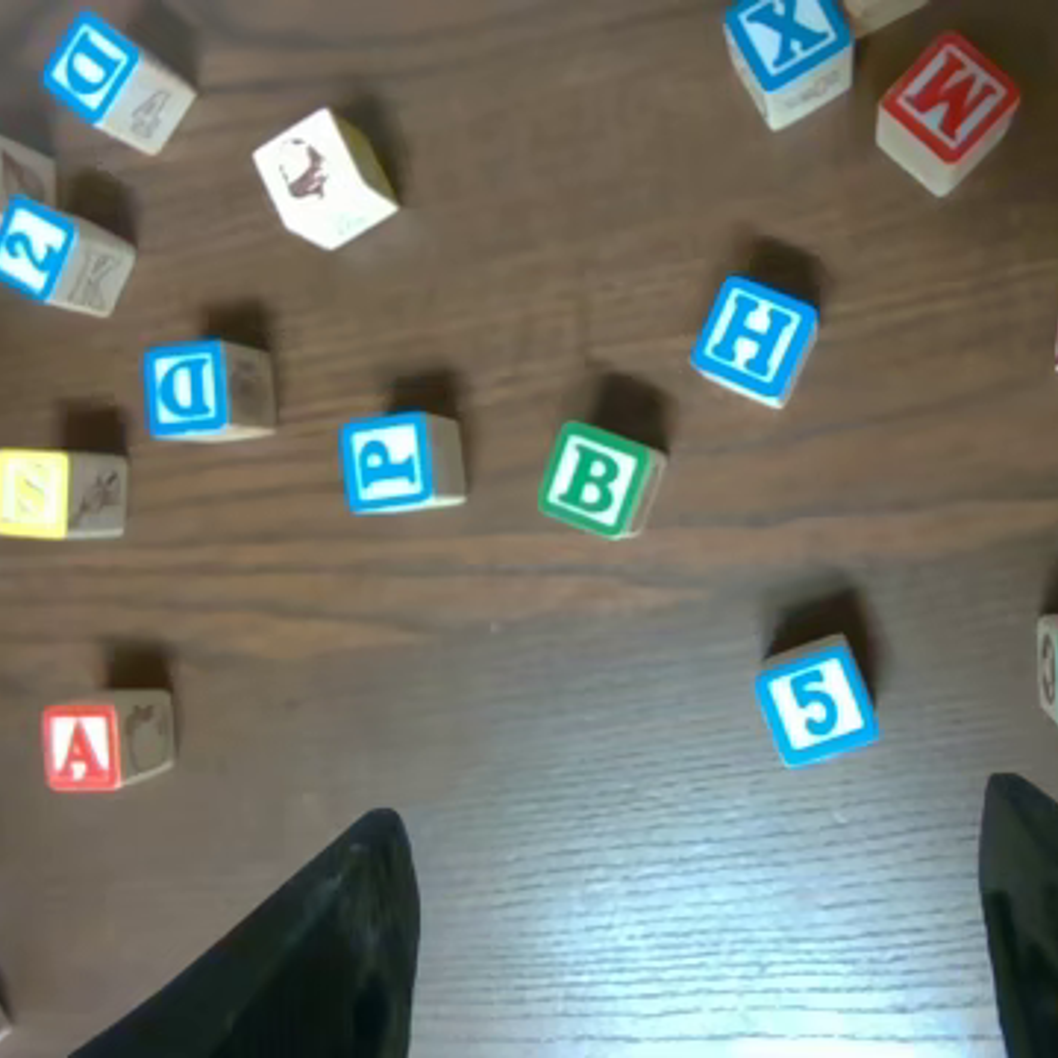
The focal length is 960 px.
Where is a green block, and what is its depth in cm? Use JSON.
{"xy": [603, 468], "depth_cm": 29.8}
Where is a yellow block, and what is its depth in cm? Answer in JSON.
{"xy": [27, 471], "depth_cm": 33.3}
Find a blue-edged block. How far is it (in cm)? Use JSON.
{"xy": [759, 324], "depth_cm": 28.9}
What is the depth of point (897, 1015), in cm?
31.6
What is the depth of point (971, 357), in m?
0.309
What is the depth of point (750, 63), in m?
0.290
